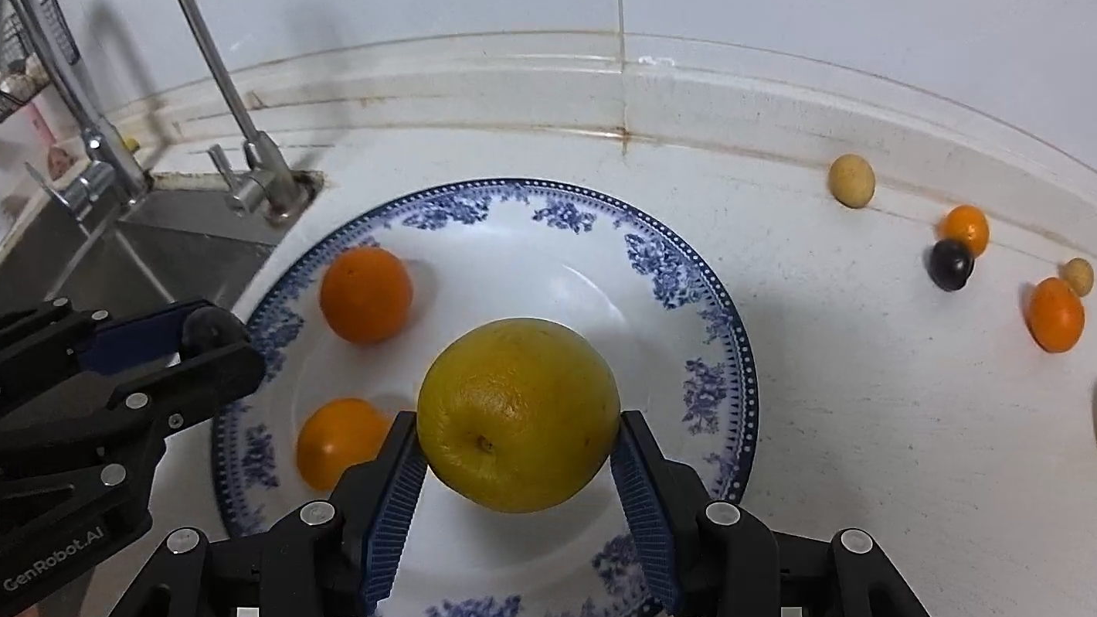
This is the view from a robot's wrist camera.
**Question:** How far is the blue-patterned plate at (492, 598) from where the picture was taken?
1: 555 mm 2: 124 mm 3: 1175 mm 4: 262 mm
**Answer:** 2

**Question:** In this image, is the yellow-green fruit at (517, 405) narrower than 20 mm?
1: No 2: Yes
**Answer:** 1

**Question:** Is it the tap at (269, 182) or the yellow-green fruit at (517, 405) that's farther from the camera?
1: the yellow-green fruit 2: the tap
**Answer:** 2

